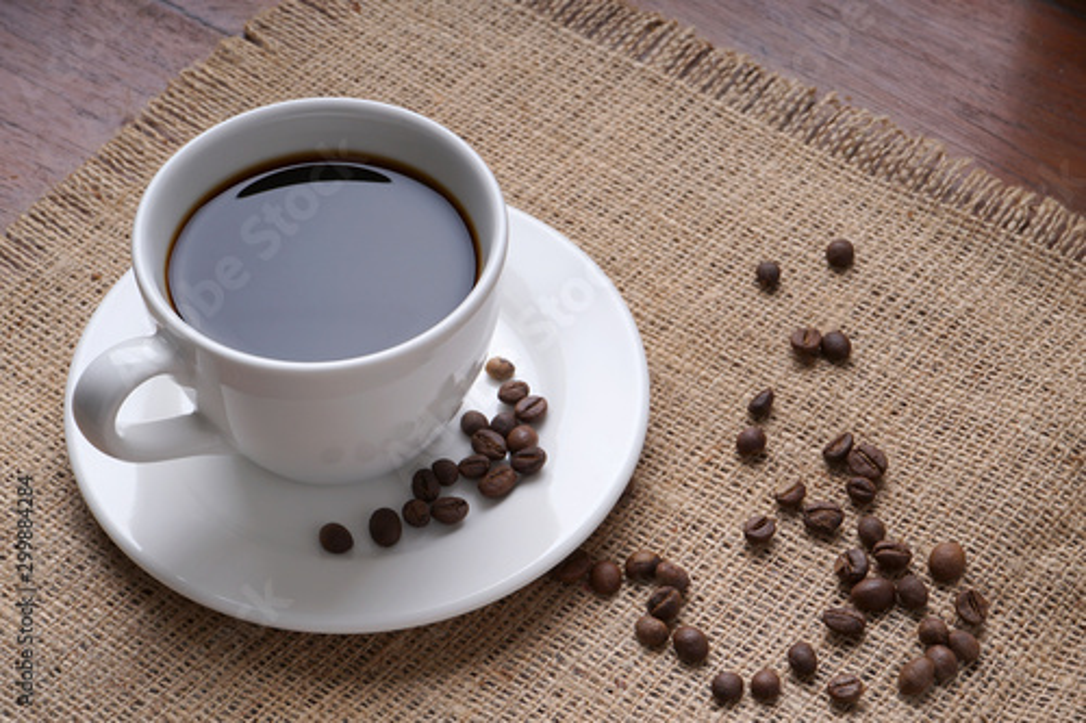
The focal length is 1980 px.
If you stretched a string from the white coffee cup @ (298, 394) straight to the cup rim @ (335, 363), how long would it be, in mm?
roughly 13 mm
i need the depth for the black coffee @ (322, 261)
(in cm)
roughly 49.2 cm
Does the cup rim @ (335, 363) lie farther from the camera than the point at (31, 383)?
no
